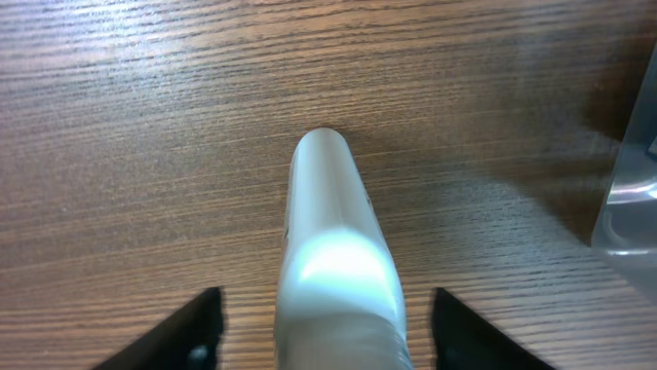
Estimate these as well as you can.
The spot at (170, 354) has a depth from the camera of 6.6 cm.
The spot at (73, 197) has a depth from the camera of 16.4 cm.
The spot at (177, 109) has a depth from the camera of 14.9 cm.
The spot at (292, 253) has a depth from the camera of 7.1 cm.
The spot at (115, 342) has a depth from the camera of 20.6 cm.
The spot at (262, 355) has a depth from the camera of 21.4 cm.
